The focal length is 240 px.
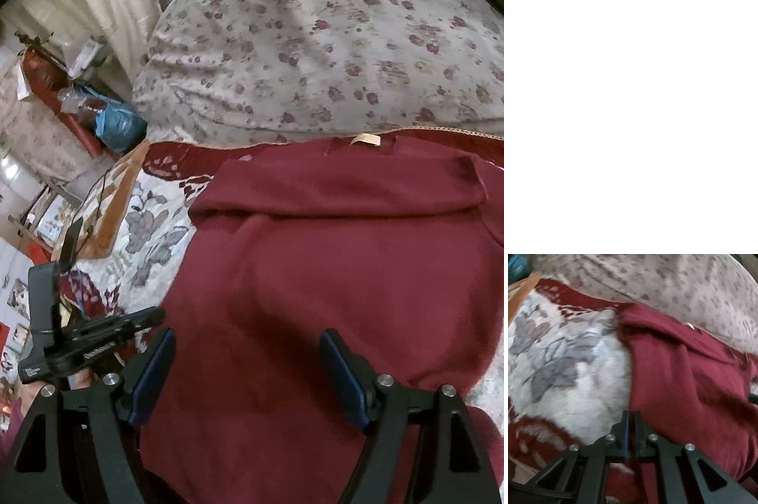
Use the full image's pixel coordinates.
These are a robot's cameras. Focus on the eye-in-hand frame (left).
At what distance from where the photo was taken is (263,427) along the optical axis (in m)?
0.137

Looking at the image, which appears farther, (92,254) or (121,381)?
(92,254)

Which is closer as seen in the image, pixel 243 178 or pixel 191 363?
pixel 191 363

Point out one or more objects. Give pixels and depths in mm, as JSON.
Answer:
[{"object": "maroon sweater", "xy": [349, 252], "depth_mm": 186}, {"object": "patterned blanket", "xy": [158, 236], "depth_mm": 450}]

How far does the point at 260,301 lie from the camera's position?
0.642 feet

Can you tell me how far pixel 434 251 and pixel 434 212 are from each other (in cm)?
4.4

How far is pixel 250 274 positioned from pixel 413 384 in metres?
0.165

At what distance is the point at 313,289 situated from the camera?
180 mm

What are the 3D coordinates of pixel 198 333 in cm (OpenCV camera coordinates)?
(-5.1, 7.8, 21.6)

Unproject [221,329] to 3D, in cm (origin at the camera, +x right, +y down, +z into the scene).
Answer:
(-2.7, 6.9, 20.6)

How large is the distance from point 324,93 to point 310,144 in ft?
0.369

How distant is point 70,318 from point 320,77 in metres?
0.841

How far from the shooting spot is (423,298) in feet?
0.428

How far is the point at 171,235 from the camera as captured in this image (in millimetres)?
373

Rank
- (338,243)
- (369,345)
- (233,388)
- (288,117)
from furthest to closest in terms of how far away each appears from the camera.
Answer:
1. (288,117)
2. (338,243)
3. (233,388)
4. (369,345)

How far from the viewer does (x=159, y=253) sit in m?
0.357

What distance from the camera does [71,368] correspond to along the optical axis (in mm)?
148

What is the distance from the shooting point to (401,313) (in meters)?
0.134
